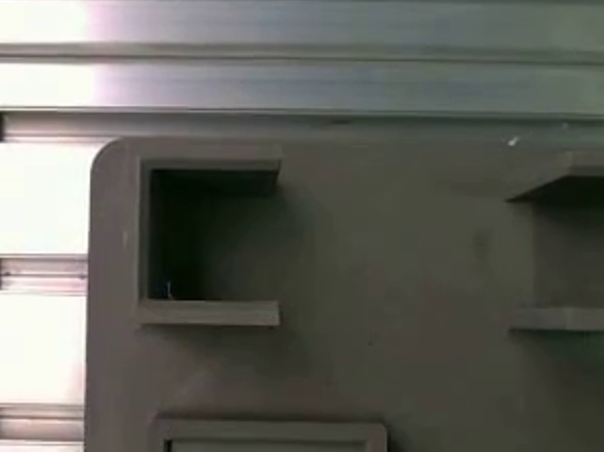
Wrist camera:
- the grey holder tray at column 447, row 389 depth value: 21 cm.
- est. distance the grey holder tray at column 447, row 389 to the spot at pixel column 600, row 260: 5 cm.
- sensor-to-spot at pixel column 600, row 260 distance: 22 cm.
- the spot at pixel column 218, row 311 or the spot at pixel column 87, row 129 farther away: The spot at pixel column 87, row 129.
